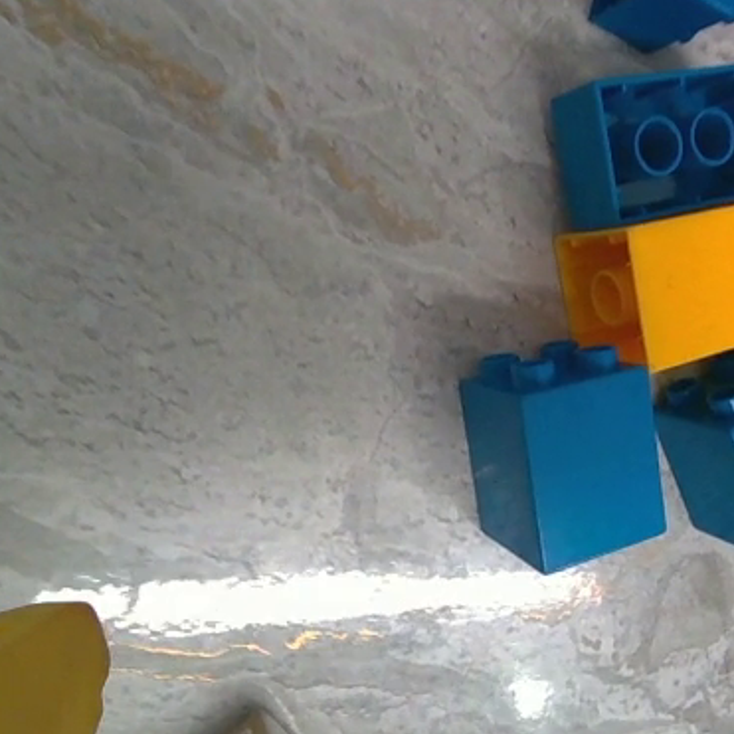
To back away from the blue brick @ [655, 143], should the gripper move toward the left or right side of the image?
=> left
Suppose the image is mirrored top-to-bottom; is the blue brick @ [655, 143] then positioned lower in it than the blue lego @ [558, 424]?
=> yes
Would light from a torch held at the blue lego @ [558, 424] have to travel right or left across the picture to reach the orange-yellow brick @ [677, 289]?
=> right
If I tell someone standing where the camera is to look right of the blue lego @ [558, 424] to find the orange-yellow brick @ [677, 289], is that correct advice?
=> yes
